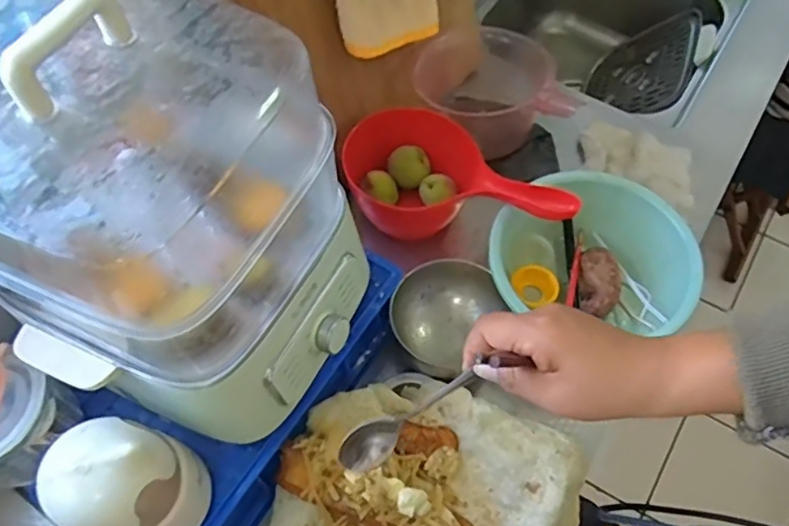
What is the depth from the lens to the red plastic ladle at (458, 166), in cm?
70.5
